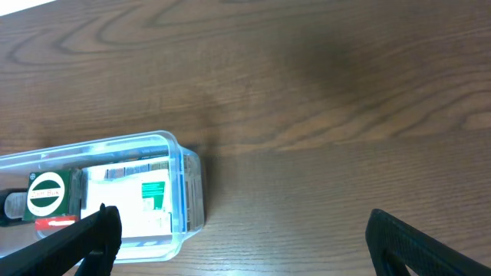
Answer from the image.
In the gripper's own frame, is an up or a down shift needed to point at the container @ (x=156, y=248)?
To aim directly at the container @ (x=156, y=248), the end effector must shift, in its own frame, down.
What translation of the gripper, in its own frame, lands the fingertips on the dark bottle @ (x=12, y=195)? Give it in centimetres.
You'd move 32.4 centimetres to the left, 14.7 centimetres down and 20.5 centimetres forward.
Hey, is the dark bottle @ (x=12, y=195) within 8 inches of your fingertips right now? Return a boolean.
false
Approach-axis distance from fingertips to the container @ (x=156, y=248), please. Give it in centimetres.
That'd be 13.0 centimetres.
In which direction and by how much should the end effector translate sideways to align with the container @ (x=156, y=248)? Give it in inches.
Close to 3.9 inches to the left.
